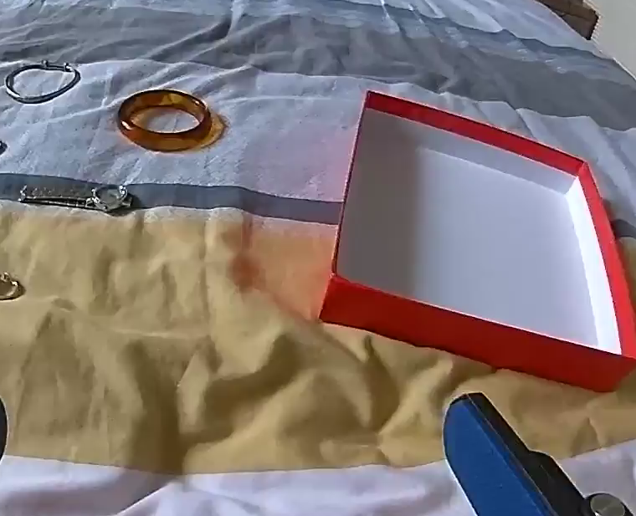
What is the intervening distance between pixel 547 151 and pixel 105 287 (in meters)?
0.36

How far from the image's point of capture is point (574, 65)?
2.232ft

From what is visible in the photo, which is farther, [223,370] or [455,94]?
[455,94]

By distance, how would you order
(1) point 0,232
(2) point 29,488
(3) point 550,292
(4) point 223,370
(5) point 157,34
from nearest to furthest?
(2) point 29,488
(4) point 223,370
(1) point 0,232
(3) point 550,292
(5) point 157,34

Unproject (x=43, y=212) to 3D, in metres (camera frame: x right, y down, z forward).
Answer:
(-0.172, -0.029, 0.292)

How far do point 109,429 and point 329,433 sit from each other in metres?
0.10

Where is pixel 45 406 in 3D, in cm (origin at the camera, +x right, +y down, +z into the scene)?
(-12.3, 7.0, 20.8)

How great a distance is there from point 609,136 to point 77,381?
1.914 ft

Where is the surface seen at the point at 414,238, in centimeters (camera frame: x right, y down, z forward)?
(6.6, -1.3, 35.0)

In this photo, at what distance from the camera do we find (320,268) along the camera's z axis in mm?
313

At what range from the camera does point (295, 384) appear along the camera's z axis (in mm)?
253

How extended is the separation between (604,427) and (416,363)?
0.439 ft

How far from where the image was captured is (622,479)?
25.1cm

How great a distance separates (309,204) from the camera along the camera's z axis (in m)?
0.35

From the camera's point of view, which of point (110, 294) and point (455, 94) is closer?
point (110, 294)

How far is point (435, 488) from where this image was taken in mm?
227

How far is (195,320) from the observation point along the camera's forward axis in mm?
264

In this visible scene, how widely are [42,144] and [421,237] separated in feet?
0.92

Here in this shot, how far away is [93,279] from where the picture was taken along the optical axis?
26.6cm

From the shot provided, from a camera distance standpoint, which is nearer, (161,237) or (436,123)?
(161,237)

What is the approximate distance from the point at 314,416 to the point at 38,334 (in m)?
0.14

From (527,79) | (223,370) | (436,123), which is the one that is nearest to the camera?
(223,370)

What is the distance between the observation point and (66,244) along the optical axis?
27.7 cm
